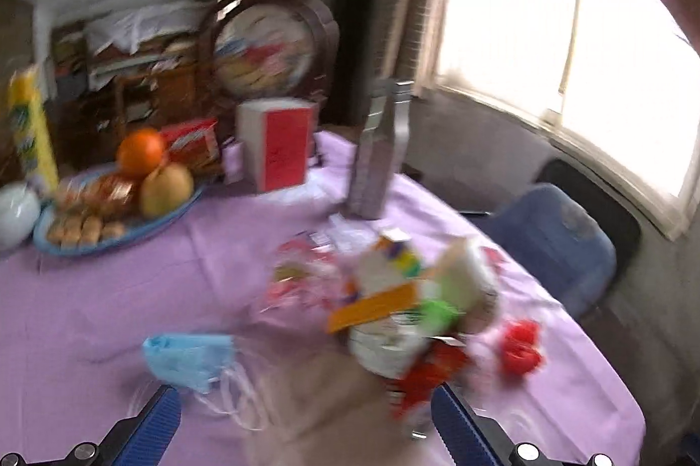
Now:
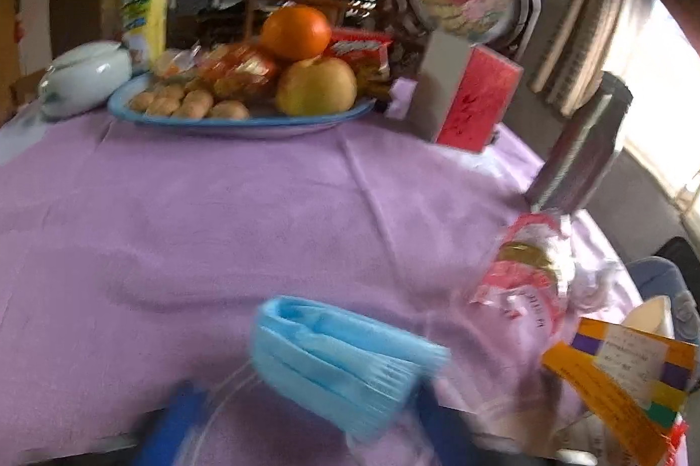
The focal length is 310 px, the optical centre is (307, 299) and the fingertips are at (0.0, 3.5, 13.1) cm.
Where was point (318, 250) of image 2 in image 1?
[175, 307]
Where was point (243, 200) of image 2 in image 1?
[133, 290]
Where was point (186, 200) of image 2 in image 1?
[103, 300]
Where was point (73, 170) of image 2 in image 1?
[31, 298]
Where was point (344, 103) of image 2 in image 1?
[184, 196]
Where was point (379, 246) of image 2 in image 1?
[209, 293]
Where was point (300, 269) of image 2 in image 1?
[166, 321]
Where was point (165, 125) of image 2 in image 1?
[77, 255]
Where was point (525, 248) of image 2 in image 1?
[281, 270]
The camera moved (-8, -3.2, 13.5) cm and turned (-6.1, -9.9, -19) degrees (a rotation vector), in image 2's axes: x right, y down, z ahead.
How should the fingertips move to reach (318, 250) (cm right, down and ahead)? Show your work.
In image 1: (175, 307)
Lens distortion: too large to triangulate
Depth by eye ≈ 17.6 cm
Right of the camera = (x - centre x) · depth / focal length = (318 - 307) · 17.6 / 310 = 0.6 cm
Down from the camera = (y - centre y) · depth / focal length = (250 - 299) · 17.6 / 310 = -2.8 cm
From the fingertips = (right, down, depth) - fingertips = (0.6, -2.8, 17.6) - (0.0, 3.5, 13.1) = (0.6, -6.3, 4.5) cm
If I closed now, would that point be between the fingertips? no
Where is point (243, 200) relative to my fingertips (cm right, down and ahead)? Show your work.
In image 1: (133, 290)
Lens distortion: too large to triangulate
Depth by eye ≈ 19.3 cm
Right of the camera ≈ -4.2 cm
Down from the camera ≈ -6.5 cm
From the fingertips = (right, down, depth) - fingertips = (-4.2, -6.5, 19.3) - (0.0, 3.5, 13.1) = (-4.2, -10.0, 6.2) cm
If I closed now, would that point be between the fingertips? no
